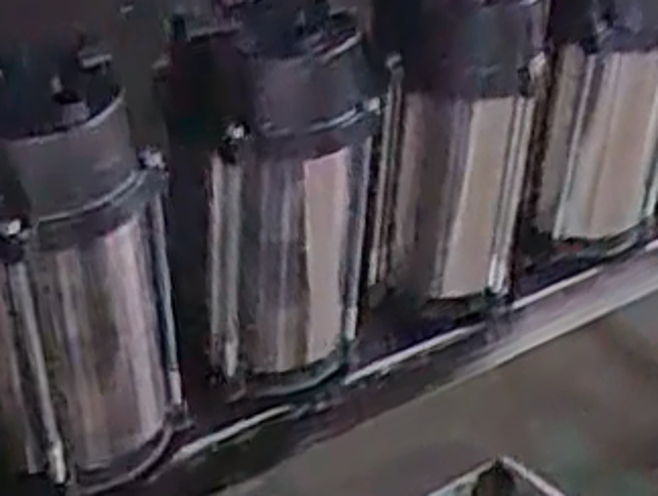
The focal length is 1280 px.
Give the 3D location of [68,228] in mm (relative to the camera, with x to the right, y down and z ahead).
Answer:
(-132, -9, 665)

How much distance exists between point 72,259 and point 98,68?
114mm

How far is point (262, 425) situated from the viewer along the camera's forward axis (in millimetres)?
839

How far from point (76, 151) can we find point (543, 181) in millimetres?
369

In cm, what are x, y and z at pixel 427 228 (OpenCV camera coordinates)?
(6.8, -1.3, 87.6)

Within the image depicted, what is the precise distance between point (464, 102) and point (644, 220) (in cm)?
24.5

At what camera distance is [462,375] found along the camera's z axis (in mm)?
958

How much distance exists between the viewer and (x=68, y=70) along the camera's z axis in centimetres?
70.9

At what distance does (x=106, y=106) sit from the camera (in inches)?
26.22

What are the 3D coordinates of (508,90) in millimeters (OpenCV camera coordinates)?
(117, -102, 830)

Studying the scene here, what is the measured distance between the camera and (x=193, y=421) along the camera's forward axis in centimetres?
81.1

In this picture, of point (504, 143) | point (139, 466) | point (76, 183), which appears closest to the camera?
point (76, 183)

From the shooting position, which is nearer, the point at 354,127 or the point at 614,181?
the point at 354,127

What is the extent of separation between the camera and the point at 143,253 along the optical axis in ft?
2.314

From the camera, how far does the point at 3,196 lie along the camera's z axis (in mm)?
699

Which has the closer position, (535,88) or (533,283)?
(535,88)

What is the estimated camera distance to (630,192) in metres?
0.997

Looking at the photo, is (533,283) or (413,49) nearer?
(413,49)

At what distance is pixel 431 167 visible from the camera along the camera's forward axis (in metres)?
0.848

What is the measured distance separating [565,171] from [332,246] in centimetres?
20.6

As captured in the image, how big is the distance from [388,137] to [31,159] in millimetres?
237

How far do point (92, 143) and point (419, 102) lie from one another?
231 mm

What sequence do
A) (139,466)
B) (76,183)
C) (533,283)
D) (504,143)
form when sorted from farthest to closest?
(533,283) > (504,143) > (139,466) > (76,183)
